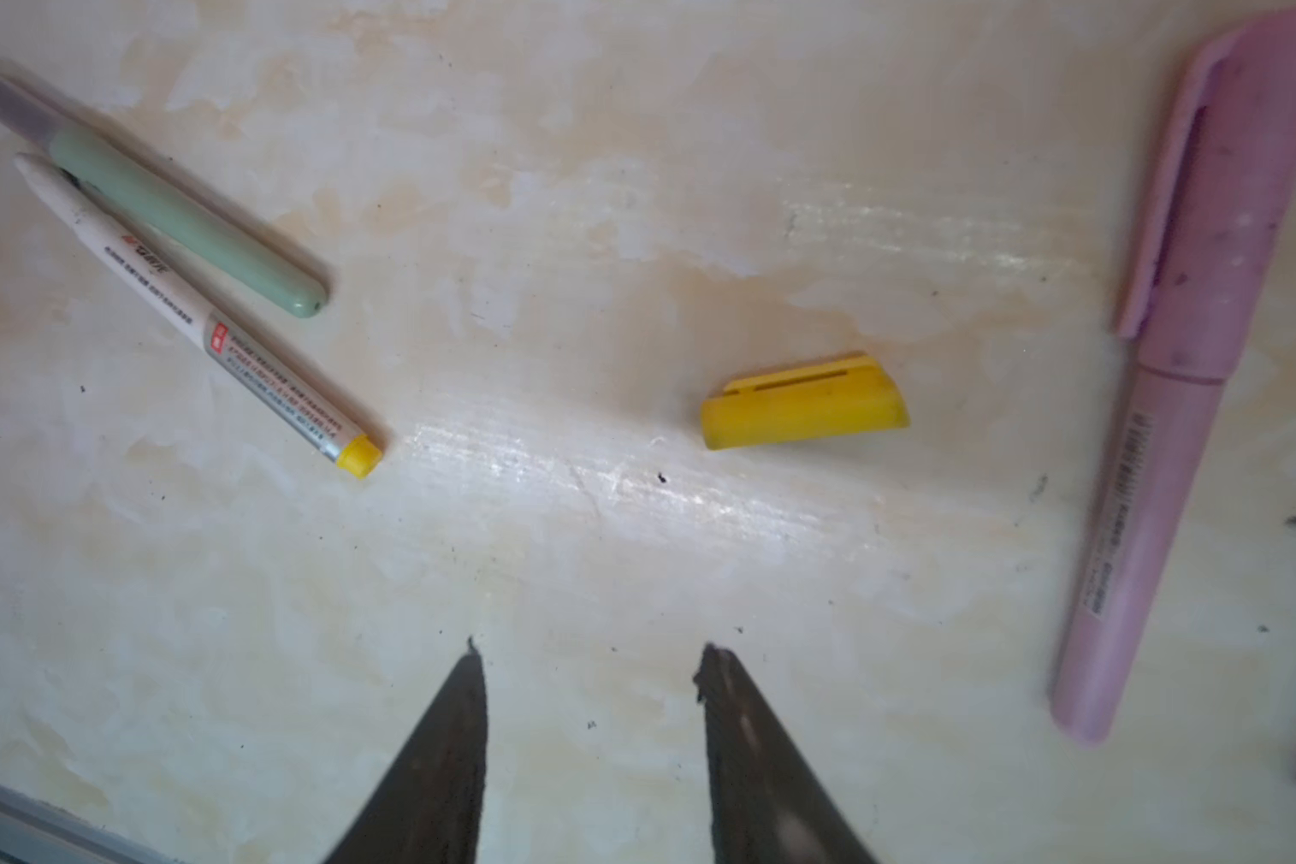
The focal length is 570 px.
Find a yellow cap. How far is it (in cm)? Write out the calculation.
Location: (804, 399)
Endpoints: (700, 413), (897, 388)
Span in the image = √((897 - 700)² + (413 - 388)²) = 199 px
Actual span ≈ 4.0 cm
Depth = focal length × actual span / span in the image = 570 × 4.0 / 199 = 11.5 cm
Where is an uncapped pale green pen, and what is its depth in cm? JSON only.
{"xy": [181, 222], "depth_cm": 14.8}
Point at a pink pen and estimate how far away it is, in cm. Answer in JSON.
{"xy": [1186, 363], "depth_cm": 10.3}
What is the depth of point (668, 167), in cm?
12.6
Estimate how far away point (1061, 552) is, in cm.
12.7
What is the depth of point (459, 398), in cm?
15.2
